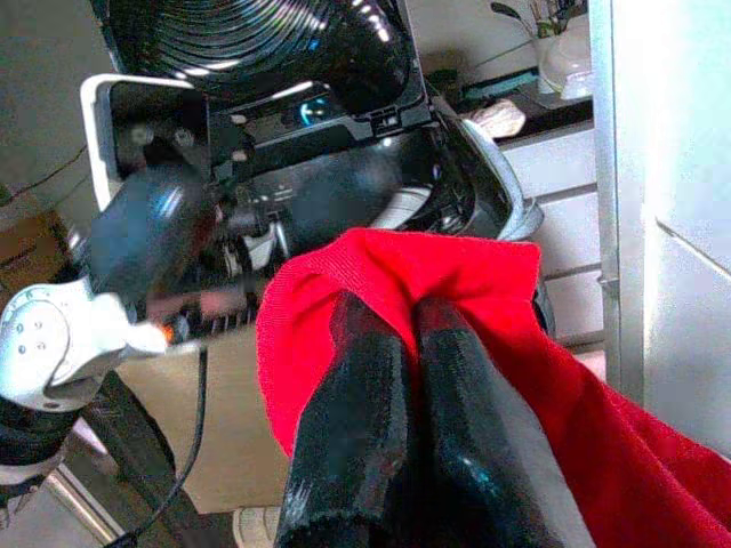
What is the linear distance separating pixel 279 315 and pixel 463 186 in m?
0.412

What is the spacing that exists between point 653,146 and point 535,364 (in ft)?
0.748

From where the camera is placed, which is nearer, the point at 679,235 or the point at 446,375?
the point at 446,375

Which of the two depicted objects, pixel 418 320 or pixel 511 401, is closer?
pixel 511 401

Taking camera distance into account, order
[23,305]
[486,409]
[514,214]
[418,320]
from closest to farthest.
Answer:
1. [486,409]
2. [418,320]
3. [23,305]
4. [514,214]

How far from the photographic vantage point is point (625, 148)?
0.277 m

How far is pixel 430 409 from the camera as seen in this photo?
0.210 feet

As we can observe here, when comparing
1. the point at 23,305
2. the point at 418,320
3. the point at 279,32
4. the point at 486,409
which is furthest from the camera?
the point at 279,32

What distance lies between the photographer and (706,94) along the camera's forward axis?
0.218m

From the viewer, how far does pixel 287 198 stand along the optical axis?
736mm

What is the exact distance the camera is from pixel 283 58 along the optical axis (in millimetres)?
639

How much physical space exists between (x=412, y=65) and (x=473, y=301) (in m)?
0.643

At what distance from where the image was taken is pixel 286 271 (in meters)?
0.100

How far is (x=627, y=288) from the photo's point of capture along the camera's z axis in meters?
0.332

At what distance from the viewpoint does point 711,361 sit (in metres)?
0.282

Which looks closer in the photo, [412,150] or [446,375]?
[446,375]

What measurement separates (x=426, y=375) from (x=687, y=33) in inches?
9.54

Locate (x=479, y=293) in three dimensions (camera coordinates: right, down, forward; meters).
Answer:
(0.023, 0.005, 0.096)

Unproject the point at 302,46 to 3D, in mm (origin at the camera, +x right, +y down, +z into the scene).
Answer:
(-87, -304, 631)

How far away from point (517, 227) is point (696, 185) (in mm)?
201

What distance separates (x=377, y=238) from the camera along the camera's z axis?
0.092 m

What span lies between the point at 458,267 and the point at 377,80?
2.068ft

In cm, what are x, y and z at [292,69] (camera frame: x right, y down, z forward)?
(-10.2, -28.0, 64.7)
